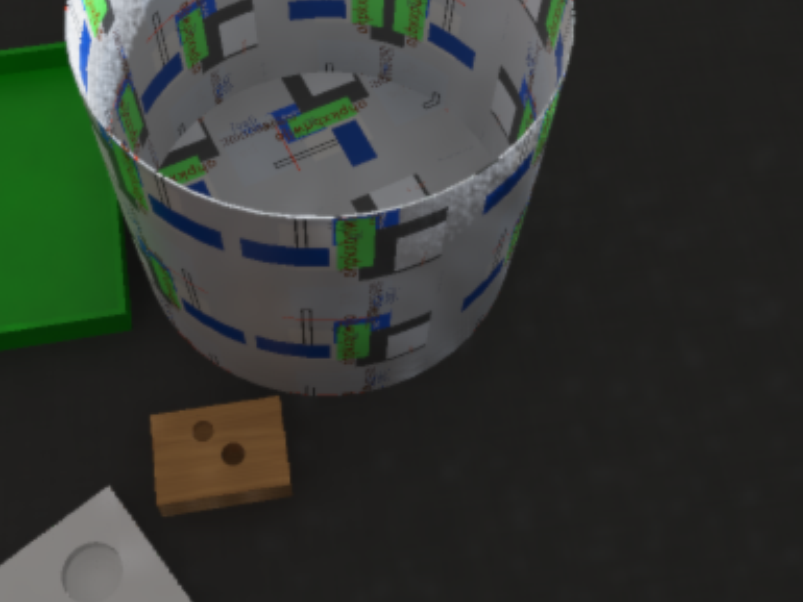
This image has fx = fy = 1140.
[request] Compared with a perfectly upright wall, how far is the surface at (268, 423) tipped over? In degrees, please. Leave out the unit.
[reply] 90
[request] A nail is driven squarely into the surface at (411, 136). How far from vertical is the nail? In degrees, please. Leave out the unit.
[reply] 0
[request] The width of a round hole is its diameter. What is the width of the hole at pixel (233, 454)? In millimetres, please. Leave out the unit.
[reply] 12
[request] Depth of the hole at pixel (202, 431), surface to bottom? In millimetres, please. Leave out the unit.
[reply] 7
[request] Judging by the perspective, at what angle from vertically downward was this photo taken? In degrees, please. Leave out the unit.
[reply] 26
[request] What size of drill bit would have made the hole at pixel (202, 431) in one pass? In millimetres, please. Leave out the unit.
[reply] 11
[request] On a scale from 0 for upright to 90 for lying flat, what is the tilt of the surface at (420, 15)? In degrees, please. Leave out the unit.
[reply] 1
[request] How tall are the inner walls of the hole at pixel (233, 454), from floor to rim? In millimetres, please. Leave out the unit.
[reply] 14
